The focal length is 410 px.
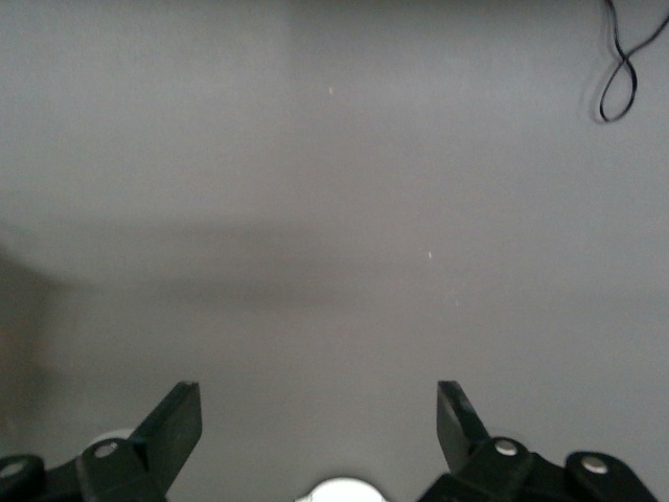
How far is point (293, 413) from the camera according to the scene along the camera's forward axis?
2.194 feet

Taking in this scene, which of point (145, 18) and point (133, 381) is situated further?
point (133, 381)

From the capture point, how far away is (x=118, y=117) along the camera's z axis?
53.5 centimetres

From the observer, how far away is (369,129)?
523 mm

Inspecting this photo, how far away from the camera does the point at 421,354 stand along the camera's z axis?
621 millimetres

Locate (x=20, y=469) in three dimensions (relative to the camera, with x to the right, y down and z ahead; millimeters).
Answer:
(-76, 52, 96)

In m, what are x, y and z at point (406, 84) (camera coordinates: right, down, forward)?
(0.086, -0.210, 0.504)

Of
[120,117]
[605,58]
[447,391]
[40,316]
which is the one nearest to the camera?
[447,391]

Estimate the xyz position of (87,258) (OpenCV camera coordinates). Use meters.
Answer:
(-0.376, 0.009, 0.603)

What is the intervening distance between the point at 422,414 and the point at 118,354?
19.84 inches

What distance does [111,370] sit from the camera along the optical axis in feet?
2.175

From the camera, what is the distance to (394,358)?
62.5 centimetres

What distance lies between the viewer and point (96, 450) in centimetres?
10.4

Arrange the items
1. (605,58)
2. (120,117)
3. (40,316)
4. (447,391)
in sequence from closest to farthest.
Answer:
(447,391)
(605,58)
(120,117)
(40,316)

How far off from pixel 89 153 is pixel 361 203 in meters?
0.381

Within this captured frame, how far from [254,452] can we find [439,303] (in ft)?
1.359

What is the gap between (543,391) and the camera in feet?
2.067

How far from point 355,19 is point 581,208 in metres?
0.382

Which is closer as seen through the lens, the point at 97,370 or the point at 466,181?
the point at 466,181

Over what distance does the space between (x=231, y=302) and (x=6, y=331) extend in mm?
382

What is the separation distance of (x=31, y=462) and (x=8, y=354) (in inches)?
29.29

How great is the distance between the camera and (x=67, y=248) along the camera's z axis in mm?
599

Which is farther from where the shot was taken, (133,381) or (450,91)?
(133,381)
